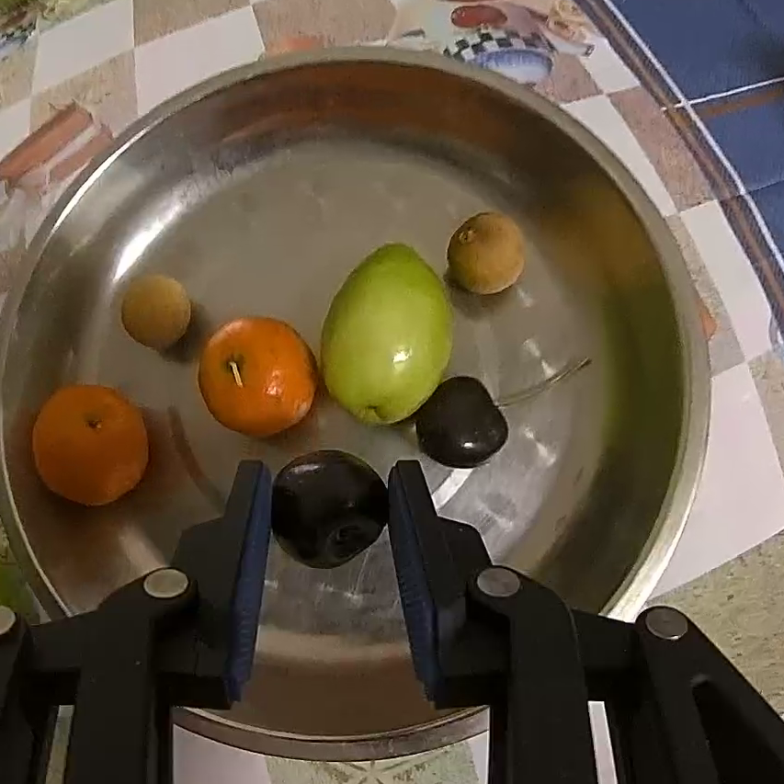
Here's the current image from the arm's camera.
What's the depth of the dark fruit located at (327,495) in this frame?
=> 11.7 cm
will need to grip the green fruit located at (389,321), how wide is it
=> 3.8 cm
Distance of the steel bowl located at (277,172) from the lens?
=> 21.5 cm
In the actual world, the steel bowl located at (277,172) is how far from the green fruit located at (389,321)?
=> 9.4 cm
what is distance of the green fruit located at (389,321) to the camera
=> 15.2 cm
